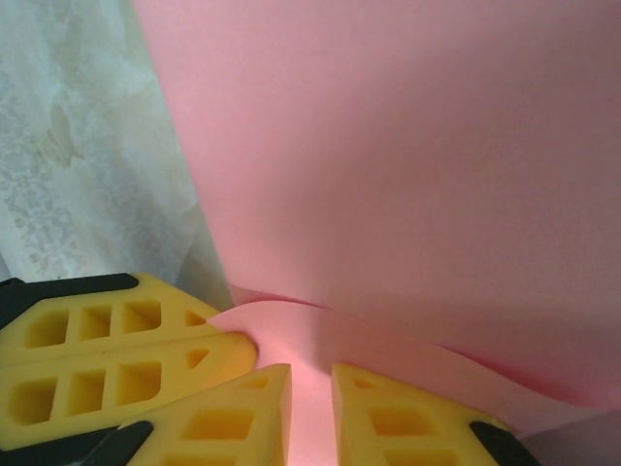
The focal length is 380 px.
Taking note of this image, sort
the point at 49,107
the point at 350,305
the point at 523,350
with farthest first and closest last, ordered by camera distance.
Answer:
the point at 49,107
the point at 350,305
the point at 523,350

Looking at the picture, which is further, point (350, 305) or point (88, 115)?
point (88, 115)

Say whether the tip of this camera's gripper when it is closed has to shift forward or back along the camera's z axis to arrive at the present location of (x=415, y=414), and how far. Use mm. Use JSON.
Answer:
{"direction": "back", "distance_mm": 24}

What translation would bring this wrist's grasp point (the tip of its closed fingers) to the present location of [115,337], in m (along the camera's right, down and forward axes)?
(-0.051, -0.009, 0.005)

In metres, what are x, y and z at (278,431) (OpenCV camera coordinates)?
(-0.006, 0.034, 0.067)

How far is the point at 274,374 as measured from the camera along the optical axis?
3.23 inches

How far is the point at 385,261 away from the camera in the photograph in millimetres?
72

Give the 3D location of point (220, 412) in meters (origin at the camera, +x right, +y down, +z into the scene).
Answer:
(-0.017, 0.032, 0.070)

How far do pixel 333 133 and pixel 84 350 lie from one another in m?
0.081

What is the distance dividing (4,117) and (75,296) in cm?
20.6

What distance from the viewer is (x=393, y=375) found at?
80 mm

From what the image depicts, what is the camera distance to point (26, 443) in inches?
3.17

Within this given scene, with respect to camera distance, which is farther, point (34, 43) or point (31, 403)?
point (34, 43)

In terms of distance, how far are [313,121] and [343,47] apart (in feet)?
0.047

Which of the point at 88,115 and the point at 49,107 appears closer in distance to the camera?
the point at 88,115

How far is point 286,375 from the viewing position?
8.2cm

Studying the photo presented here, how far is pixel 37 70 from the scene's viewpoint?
0.166 m

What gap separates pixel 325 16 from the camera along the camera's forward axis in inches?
2.44

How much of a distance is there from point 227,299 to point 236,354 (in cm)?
2.3

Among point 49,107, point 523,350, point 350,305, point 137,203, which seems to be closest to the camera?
point 523,350

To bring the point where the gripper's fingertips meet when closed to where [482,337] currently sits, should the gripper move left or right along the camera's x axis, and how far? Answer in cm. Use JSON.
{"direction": "right", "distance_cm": 2.8}

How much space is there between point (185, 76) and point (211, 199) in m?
0.032

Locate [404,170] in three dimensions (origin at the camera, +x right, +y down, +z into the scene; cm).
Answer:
(1.5, -1.1, 6.3)

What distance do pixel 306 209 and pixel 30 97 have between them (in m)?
0.184

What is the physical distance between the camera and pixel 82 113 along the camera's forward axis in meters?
0.147

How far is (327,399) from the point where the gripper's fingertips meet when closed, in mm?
9

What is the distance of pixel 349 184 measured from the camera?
0.235 ft
